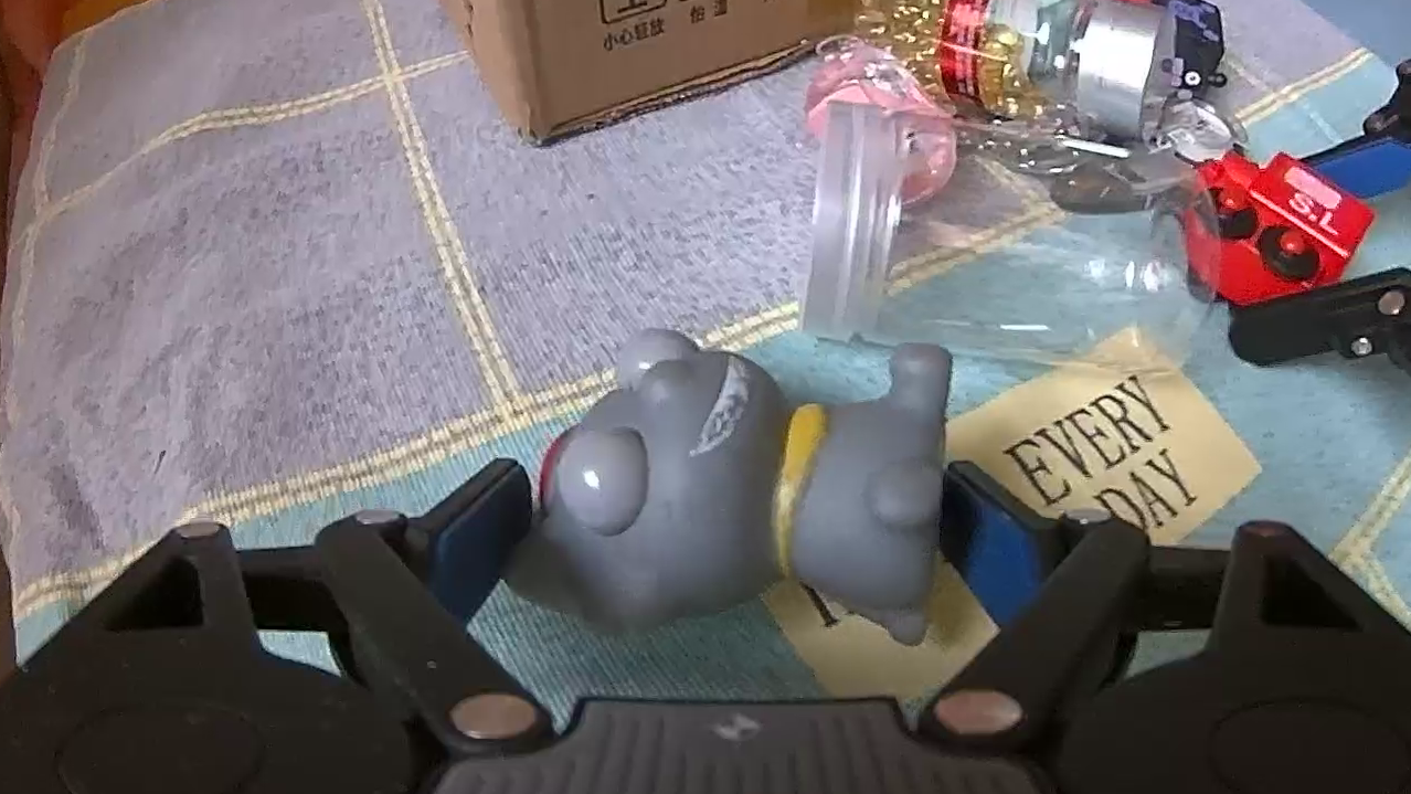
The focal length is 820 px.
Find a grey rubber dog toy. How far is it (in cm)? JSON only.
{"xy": [692, 491], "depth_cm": 11.8}
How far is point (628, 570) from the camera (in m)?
0.12
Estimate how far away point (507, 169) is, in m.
0.23
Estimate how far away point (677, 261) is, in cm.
20.9
